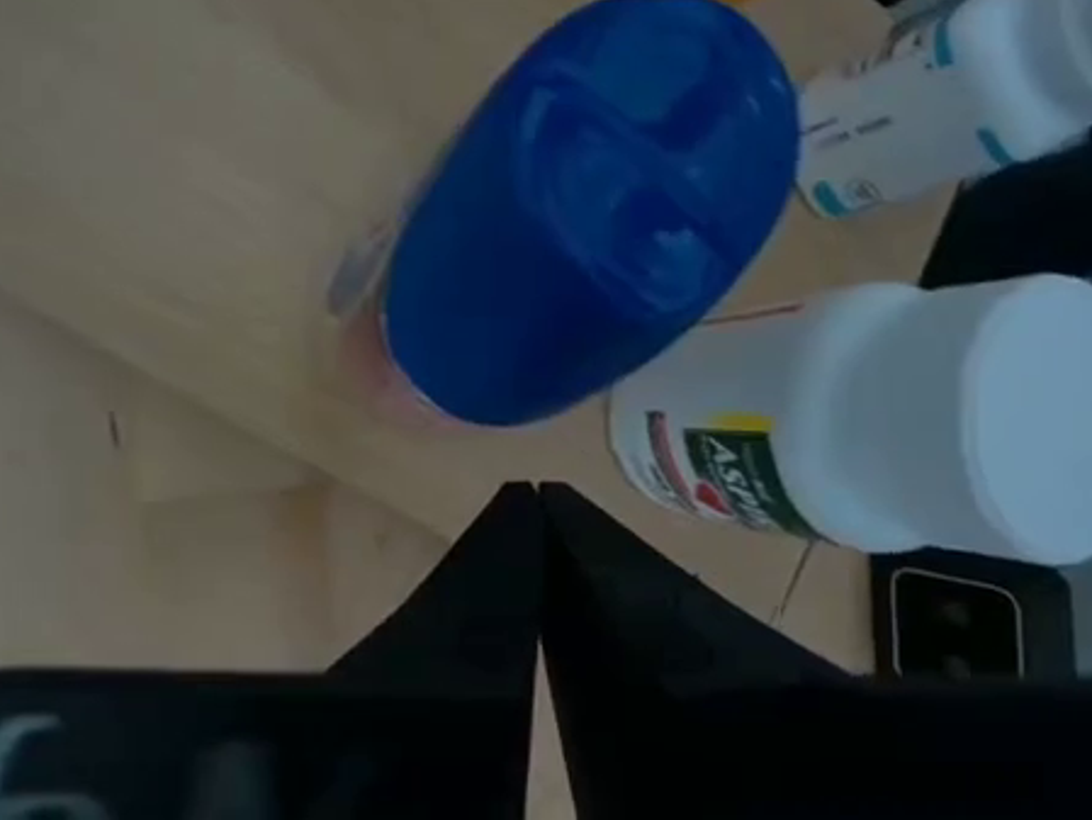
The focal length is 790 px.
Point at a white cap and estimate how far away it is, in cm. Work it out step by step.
Location: (1017, 441)
Opposite edges: (1000, 555), (1017, 280)
Size in pixels = sqrt((1017 - 1000)^2 + (555 - 280)^2) = 276 px
True size ≈ 4.1 cm
Depth = focal length * true size / size in pixels = 790 * 4.1 / 276 = 11.7 cm
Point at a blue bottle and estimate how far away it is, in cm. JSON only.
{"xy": [601, 200], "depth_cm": 9.8}
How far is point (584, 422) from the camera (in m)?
0.192
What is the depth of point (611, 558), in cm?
8.1
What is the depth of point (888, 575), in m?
0.273
